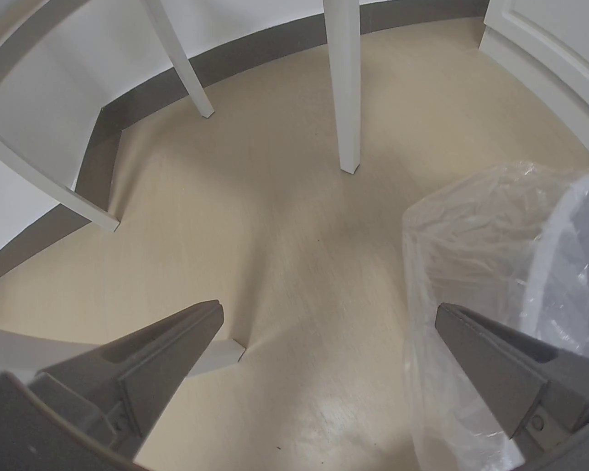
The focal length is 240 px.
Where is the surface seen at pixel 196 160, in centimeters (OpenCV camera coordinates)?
(-20.7, -14.8, 45.8)

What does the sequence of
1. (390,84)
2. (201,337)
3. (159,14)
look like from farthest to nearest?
(390,84)
(159,14)
(201,337)

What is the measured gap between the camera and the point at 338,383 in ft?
0.927

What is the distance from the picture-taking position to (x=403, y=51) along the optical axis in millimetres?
454

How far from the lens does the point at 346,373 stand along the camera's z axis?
28.5 cm

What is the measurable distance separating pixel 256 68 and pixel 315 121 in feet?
0.939

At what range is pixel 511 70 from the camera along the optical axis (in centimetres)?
35.4

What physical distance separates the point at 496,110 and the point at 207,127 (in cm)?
65.0

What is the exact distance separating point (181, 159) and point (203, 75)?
25.8 cm

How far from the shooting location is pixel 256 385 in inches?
11.98

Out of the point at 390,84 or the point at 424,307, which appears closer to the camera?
the point at 424,307

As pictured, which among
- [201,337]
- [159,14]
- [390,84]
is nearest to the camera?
[201,337]

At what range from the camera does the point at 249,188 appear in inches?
15.99

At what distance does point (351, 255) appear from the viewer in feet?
1.086

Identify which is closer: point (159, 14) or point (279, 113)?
point (159, 14)

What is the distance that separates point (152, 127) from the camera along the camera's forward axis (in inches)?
21.25

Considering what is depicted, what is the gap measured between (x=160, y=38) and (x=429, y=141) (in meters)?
0.542

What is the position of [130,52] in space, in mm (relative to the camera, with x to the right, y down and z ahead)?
(-413, -408, 398)

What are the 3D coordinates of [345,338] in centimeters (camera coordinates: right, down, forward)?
(6.3, 13.6, 29.9)

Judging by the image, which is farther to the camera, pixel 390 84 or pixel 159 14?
pixel 390 84

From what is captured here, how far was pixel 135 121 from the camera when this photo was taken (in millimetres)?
565

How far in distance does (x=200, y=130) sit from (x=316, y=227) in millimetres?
359

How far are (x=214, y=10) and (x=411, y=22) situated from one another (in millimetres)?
590
